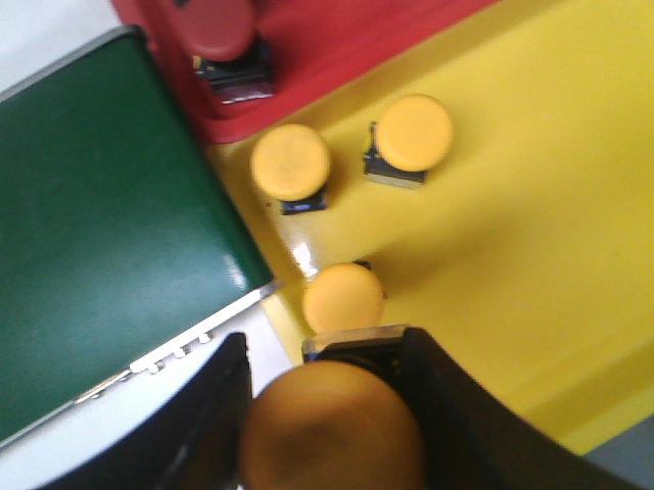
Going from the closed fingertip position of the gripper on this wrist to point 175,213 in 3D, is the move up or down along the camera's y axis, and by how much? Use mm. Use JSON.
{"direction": "up", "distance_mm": 42}

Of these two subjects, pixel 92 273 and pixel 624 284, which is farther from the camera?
pixel 624 284

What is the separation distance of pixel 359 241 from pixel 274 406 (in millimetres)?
224

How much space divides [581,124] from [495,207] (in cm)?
7.6

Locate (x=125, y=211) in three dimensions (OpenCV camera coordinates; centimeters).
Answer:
(-9.9, -1.1, 25.2)

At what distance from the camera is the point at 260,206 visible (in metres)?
0.313

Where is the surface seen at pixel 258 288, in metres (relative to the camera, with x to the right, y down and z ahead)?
(-0.032, 0.027, 0.247)

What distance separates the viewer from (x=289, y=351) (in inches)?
11.15

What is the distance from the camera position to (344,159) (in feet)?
1.048

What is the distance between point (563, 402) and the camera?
0.298 metres

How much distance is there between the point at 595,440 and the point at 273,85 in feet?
0.904

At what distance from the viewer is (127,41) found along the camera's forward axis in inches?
10.22

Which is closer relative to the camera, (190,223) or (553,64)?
(190,223)

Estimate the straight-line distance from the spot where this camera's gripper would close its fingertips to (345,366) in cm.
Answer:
1.7

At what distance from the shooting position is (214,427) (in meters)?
0.083

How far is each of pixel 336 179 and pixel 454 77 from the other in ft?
0.327

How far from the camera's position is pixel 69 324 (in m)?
0.248

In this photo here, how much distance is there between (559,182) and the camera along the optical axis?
315 millimetres

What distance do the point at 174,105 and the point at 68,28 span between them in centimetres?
13.2

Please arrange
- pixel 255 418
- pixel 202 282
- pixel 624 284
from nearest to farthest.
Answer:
pixel 255 418 → pixel 202 282 → pixel 624 284

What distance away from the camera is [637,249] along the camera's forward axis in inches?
12.19

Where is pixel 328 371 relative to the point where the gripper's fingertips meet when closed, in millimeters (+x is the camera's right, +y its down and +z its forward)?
(-2, -5, -18)

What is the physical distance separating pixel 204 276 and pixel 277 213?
8.1 centimetres

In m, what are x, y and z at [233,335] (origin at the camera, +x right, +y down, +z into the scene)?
(-0.020, 0.023, 0.113)

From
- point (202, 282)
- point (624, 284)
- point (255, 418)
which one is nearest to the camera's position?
point (255, 418)

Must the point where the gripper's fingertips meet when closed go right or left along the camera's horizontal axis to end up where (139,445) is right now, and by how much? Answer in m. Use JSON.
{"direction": "left", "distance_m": 0.029}

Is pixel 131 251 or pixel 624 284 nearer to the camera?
pixel 131 251
